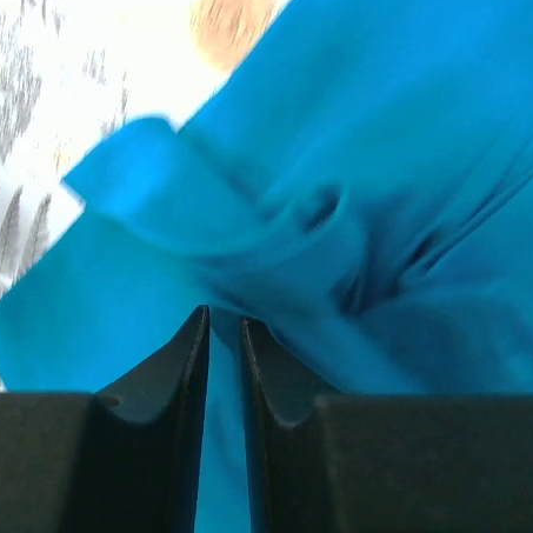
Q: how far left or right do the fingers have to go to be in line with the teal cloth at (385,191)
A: 4.7 cm right
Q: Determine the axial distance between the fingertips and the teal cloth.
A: Roughly 2.0 cm
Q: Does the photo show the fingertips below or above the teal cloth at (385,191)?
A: Below
